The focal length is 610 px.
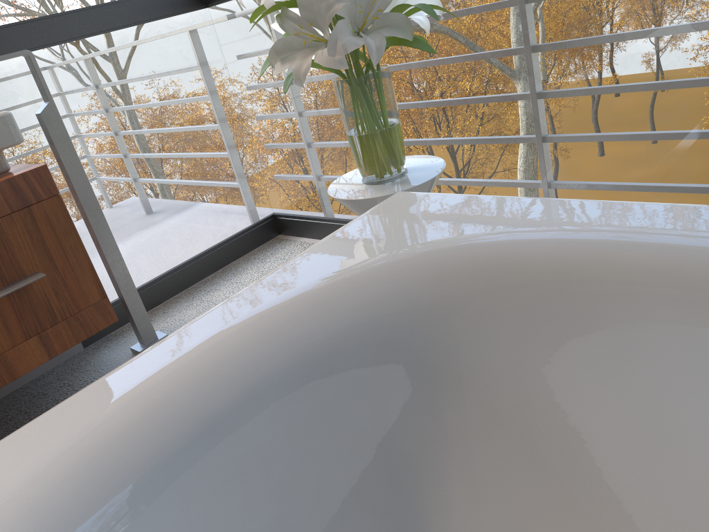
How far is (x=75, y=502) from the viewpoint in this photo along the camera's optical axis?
711 mm

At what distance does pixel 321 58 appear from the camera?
127 cm

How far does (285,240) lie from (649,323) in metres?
2.01

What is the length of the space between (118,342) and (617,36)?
4200 millimetres

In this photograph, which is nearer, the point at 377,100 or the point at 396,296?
the point at 396,296

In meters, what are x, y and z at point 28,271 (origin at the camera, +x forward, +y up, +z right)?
(1.60, -0.03, -0.85)

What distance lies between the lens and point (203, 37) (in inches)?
194

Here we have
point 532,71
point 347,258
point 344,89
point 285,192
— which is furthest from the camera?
point 285,192

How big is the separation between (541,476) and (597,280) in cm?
31

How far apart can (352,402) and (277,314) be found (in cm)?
18

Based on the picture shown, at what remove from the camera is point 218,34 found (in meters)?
4.92

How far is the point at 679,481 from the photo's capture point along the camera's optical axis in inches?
33.1

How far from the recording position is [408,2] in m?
1.43

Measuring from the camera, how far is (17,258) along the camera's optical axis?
157cm

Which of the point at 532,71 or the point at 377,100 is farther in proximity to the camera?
the point at 532,71

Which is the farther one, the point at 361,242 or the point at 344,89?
the point at 344,89

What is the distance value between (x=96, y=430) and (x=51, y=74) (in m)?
7.94

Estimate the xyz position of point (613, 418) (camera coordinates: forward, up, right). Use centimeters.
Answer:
(90, -23, 38)

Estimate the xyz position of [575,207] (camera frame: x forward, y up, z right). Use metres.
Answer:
(1.03, 0.09, 0.37)

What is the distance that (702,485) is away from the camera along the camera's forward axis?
2.69 feet

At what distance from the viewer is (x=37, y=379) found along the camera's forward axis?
2087 millimetres

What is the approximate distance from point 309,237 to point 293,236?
4.0 inches

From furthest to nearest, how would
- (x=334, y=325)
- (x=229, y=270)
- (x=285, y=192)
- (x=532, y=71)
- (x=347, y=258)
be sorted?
(x=285, y=192) → (x=532, y=71) → (x=229, y=270) → (x=347, y=258) → (x=334, y=325)
